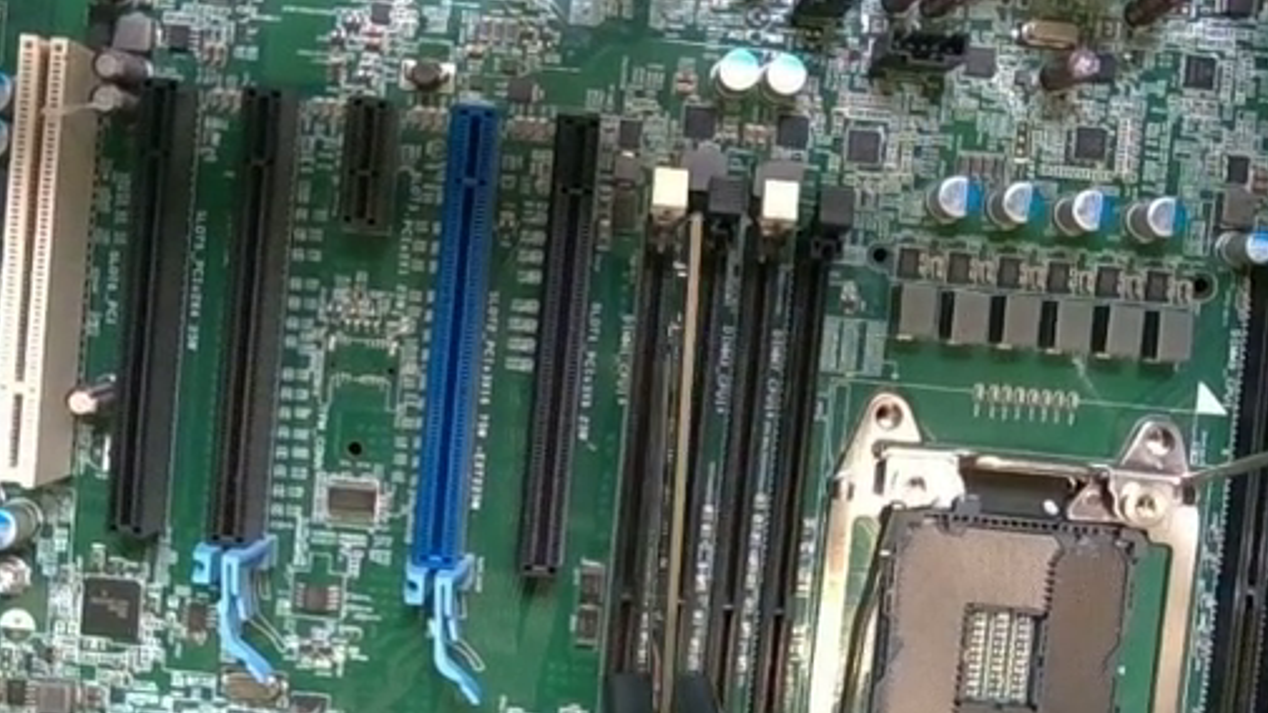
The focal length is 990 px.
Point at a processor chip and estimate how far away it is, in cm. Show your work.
Pixel: (1003, 616)
Opposite edges: (879, 645), (1114, 669)
Span in pixels = √((1114 − 879)² + (669 − 645)²) = 236 px
Physical span ≈ 4.9 cm
Depth = focal length × physical span / span in pixels = 990 × 4.9 / 236 = 20.6 cm
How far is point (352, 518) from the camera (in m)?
0.203
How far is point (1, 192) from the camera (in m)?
0.198
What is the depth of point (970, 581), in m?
0.202
